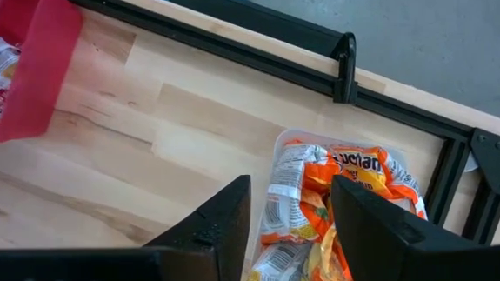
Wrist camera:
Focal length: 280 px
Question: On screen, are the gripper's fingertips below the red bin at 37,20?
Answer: yep

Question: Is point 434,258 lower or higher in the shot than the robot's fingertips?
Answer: lower

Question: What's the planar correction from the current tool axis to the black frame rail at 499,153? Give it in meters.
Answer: right by 0.240 m, down by 0.062 m

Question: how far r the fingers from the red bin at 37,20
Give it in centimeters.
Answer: approx. 34.2 cm

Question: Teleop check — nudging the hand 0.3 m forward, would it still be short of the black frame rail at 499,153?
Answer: nope

